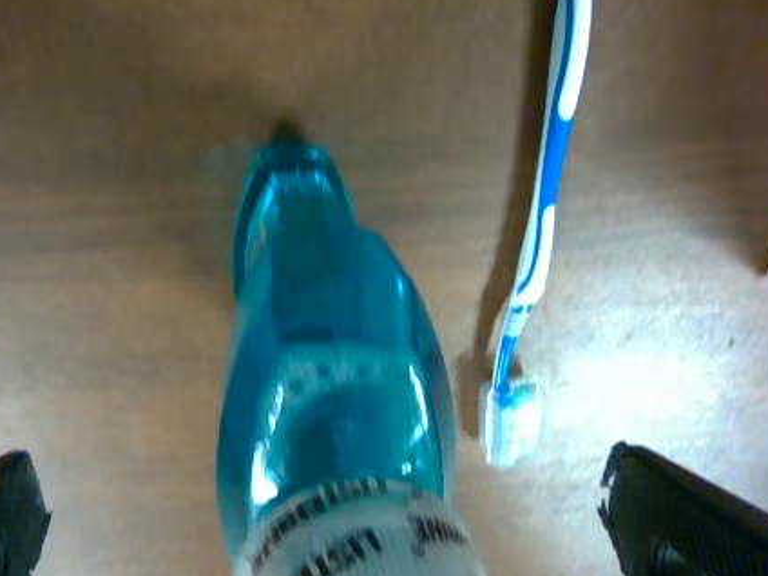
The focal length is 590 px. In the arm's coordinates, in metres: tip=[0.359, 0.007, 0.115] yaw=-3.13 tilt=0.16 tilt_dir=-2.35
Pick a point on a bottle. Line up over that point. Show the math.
Bottle: at (339, 408)
Where the gripper would land: (290, 247)
Offset right in the image ~ 0.000 m
Offset up in the image ~ 0.020 m, ignoring height (the point only appears below the landing spot because of the viewpoint)
Image right, in the arm's axes = (cos(yaw), sin(yaw)) = (cos(-3.13), sin(-3.13)) = (-1.000, -0.012)
Image up, in the arm's axes = (-sin(yaw), cos(yaw)) = (0.012, -1.000)
Move = offset right * image right + offset up * image up = 0.000 * (-1.000, -0.012) + 0.020 * (0.012, -1.000) = (0.000, -0.020) m
Target = tip + move = (0.359, 0.007) + (0.000, -0.020) = (0.359, -0.013) m
Distance to move = sqrt(0.000**2 + (-0.020)**2) = 0.02000 m
Lined up before moving (within 0.02 m)? 0.02000 >= 0.02, so no
